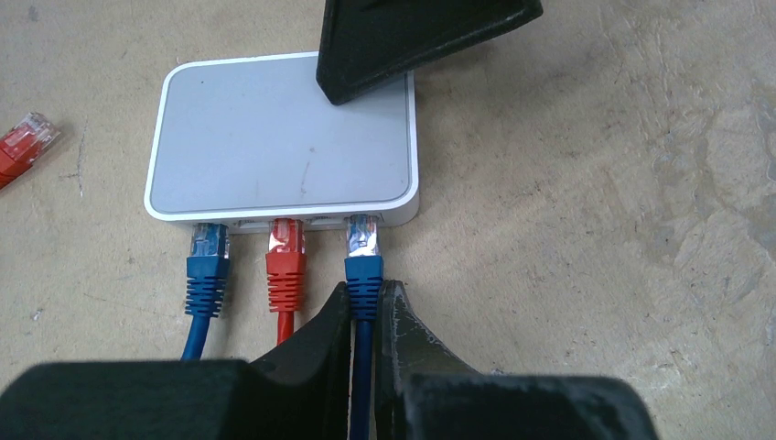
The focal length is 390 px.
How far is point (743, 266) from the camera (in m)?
0.145
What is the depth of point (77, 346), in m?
0.158
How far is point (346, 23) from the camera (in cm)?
12.4
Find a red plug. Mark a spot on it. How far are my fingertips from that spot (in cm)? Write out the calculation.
Where the fingertips would meet: pixel (372, 288), depth ≈ 14.8 cm
Red plug: pixel (286, 260), depth ≈ 14.3 cm
Ahead = object depth − fingertip depth = 14.3 − 14.8 = -0.5 cm
Right of the fingertips ≈ -3.1 cm
Down from the fingertips ≈ -1.1 cm
Total distance = √(ahead² + right² + down²) = √((-0.5)² + (-3.1)² + (-1.1)²) = 3.3 cm
